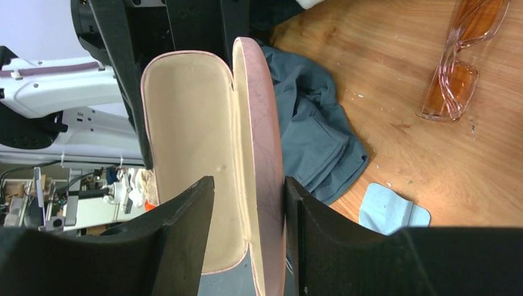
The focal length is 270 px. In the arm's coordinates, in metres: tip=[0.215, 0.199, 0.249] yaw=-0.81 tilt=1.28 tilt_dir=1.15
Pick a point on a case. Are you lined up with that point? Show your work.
Case: at (210, 107)
Where the gripper would land if lowered vertically: (421, 194)
Gap right in the image ≈ -0.017 m
Gap up in the image ≈ 0.045 m
Image right, in the arm's axes = (cos(yaw), sin(yaw)) = (cos(-0.81), sin(-0.81)) = (0.689, -0.724)
Image up, in the arm's axes = (-sin(yaw), cos(yaw)) = (0.724, 0.689)
Move = gap right × image right + gap up × image up = -0.017 × (0.689, -0.724) + 0.045 × (0.724, 0.689) = (0.021, 0.043) m
New position = tip + move = (0.215, 0.199) + (0.021, 0.043) = (0.236, 0.242) m
Length of the move = √(0.021² + 0.043²) = 0.048 m
Lined up (within 0.02 m)? 0.048 ≥ 0.02, so no
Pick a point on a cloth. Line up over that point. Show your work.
Cloth: at (325, 156)
Where the gripper would land if lowered vertically: (421, 194)
Gap right in the image ≈ -0.110 m
Gap up in the image ≈ 0.056 m
Image right, in the arm's axes = (cos(yaw), sin(yaw)) = (cos(-0.81), sin(-0.81)) = (0.689, -0.724)
Image up, in the arm's axes = (-sin(yaw), cos(yaw)) = (0.724, 0.689)
Move = gap right × image right + gap up × image up = -0.110 × (0.689, -0.724) + 0.056 × (0.724, 0.689) = (-0.035, 0.118) m
New position = tip + move = (0.215, 0.199) + (-0.035, 0.118) = (0.180, 0.317) m
Length of the move = √((-0.035)² + 0.118²) = 0.123 m
Already lined up (within 0.02 m)? 0.123 ≥ 0.02, so no
